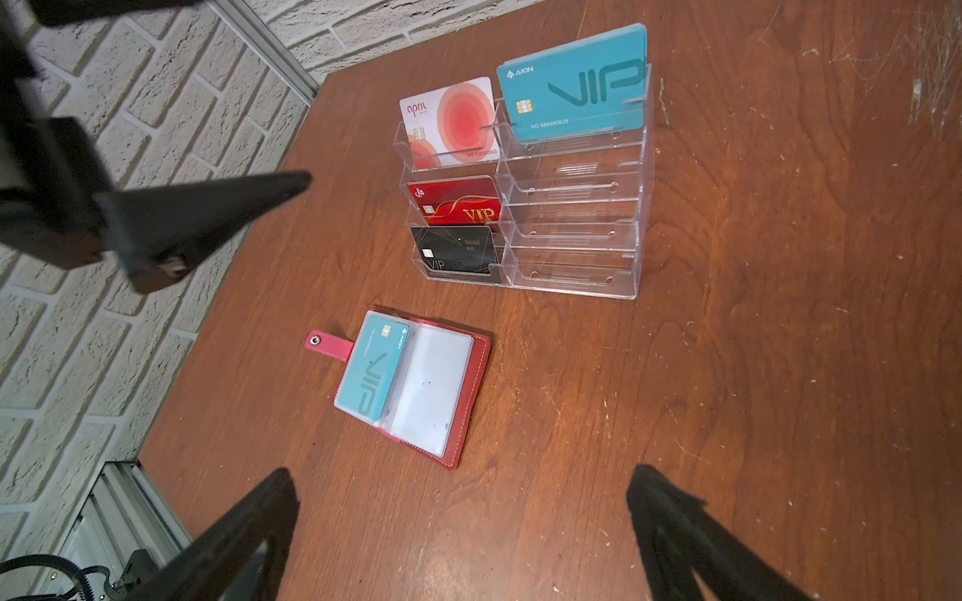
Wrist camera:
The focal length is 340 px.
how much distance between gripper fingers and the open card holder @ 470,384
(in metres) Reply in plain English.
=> I'd put it at 0.19 m.
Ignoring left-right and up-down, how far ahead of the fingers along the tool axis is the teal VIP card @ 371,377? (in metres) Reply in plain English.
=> 0.20 m from the fingertips.
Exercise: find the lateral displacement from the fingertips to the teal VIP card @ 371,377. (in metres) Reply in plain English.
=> Just about 0.08 m to the left.
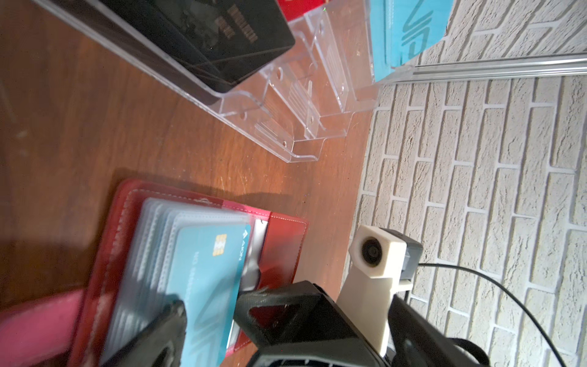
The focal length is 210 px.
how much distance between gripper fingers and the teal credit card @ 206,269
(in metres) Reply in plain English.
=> I'd put it at 0.04 m.
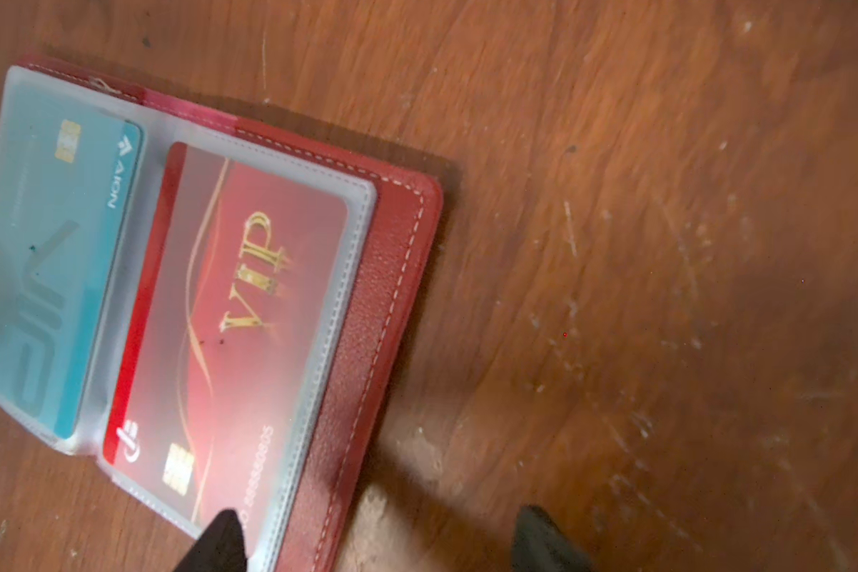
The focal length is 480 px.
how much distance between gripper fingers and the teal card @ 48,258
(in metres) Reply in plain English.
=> I'd put it at 0.12 m.
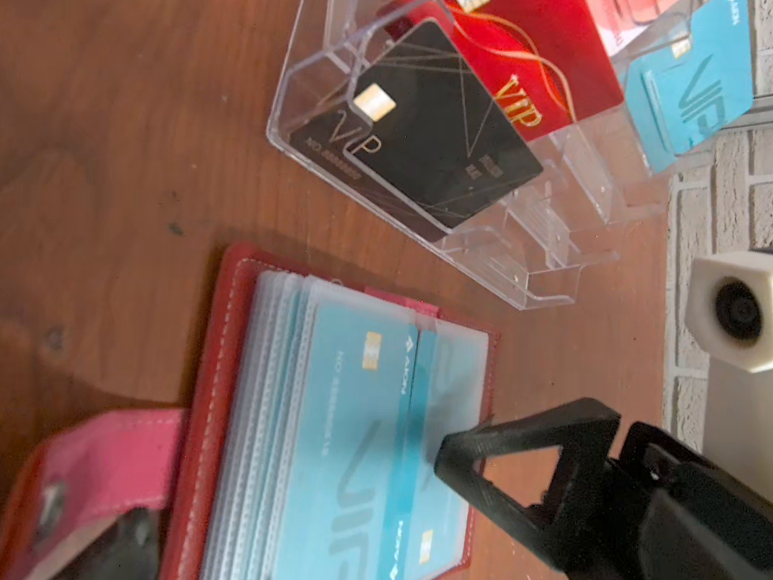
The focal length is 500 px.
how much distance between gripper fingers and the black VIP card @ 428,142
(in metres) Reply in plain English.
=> I'd put it at 0.11 m.
